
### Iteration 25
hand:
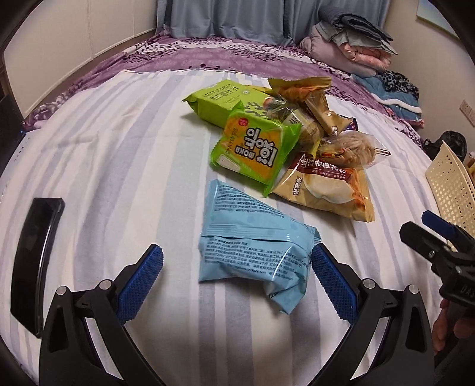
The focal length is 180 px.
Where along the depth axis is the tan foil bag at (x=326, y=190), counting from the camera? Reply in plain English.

Roughly 15.6 centimeters.

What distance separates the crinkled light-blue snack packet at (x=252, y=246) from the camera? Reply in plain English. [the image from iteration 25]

It's roughly 11.6 centimeters from the lens.

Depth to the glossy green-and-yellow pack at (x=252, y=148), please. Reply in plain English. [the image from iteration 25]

The depth is 16.6 centimeters.


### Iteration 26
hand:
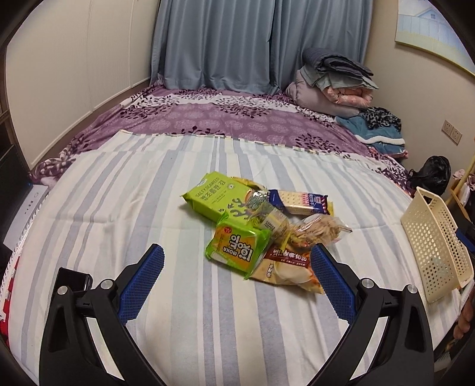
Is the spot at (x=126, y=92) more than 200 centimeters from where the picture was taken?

no

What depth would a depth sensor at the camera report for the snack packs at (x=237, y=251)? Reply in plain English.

Its depth is about 22.9 centimeters.

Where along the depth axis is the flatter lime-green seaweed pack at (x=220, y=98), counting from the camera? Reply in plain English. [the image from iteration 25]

I'd estimate 21.3 centimeters.

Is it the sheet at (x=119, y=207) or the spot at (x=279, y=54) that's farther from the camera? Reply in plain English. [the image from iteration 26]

That would be the spot at (x=279, y=54).


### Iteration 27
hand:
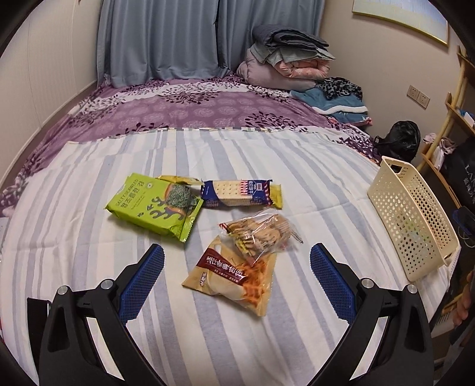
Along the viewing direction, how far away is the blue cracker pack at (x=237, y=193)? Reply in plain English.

Its depth is about 29.1 centimeters.

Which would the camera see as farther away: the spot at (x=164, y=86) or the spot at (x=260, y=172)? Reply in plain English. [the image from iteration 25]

I think the spot at (x=164, y=86).

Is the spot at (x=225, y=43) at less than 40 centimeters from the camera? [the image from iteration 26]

no

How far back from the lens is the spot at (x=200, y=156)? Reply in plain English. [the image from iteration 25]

Its depth is about 19.7 centimeters.

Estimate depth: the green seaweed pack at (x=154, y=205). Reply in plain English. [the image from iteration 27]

It's about 24.7 centimeters away.

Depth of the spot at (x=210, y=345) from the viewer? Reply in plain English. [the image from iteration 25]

About 9.8 centimeters.

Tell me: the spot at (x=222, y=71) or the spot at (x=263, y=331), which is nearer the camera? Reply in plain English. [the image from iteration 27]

The spot at (x=263, y=331) is nearer.

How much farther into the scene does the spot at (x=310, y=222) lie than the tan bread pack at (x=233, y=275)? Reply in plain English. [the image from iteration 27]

About 10.5 centimeters further away.

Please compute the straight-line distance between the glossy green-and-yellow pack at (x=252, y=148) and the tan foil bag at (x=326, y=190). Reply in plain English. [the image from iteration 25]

The distance is about 8.0 centimeters.

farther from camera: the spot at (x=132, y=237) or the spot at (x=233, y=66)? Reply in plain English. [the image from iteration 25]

I'd go with the spot at (x=233, y=66).

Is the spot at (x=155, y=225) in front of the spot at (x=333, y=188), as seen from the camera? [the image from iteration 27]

yes

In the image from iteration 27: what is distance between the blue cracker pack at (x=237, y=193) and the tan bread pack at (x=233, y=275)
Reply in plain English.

Close to 13.6 centimeters.

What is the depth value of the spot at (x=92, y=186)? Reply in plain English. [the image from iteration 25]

14.7 centimeters from the camera.

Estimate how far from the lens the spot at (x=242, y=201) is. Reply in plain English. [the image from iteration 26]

About 29.4 centimeters.

